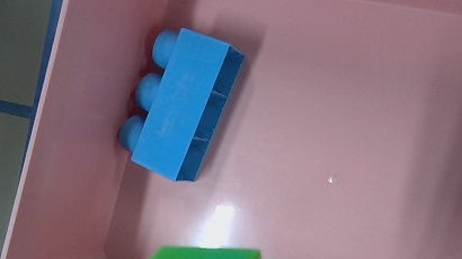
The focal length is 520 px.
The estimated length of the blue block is 9.4 centimeters.
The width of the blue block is 5.9 centimeters.
